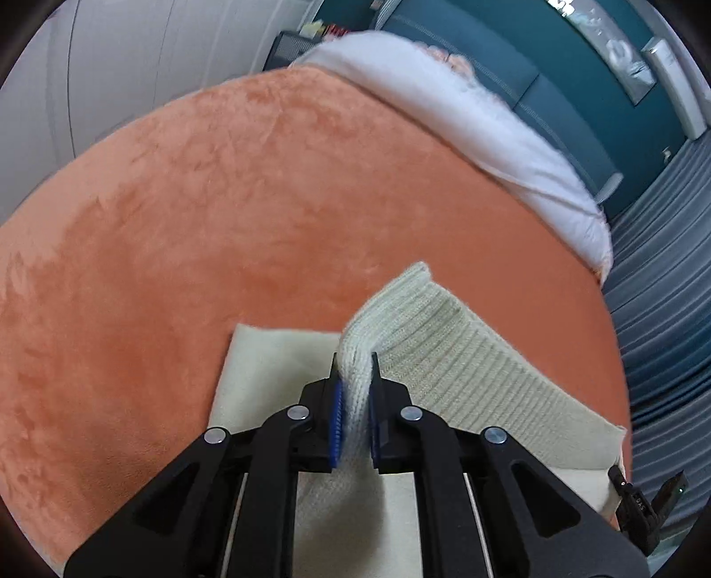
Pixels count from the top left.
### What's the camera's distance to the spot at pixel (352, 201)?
33.0 centimeters

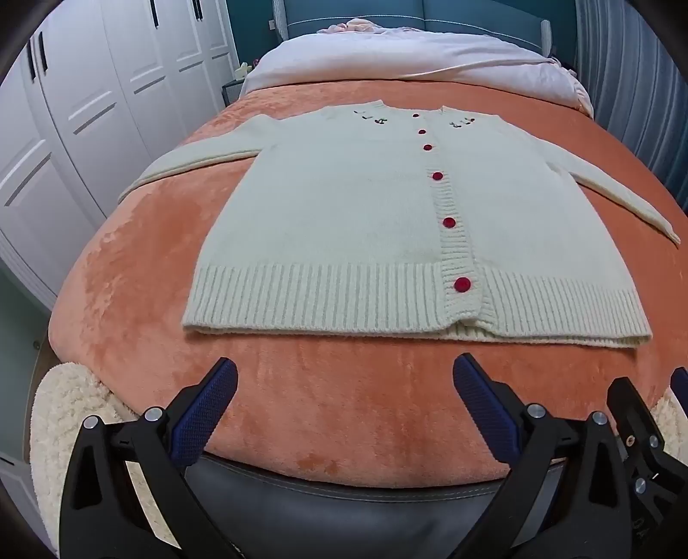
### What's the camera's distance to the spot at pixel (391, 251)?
21.3 centimeters

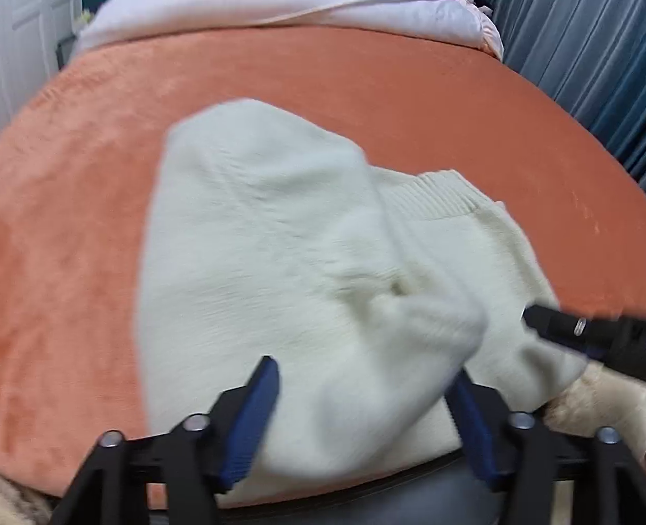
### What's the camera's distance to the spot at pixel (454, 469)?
18.2 centimeters

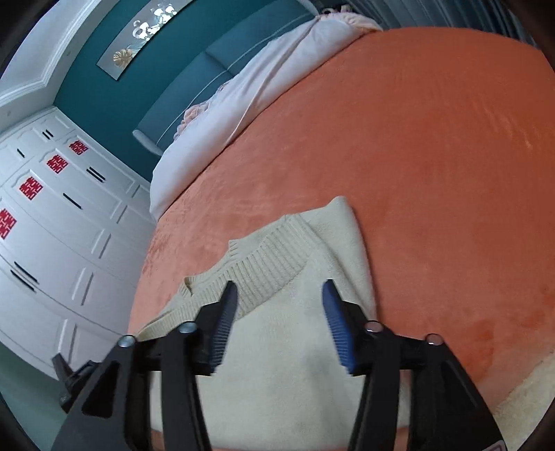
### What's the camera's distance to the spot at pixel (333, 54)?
77.2 centimeters

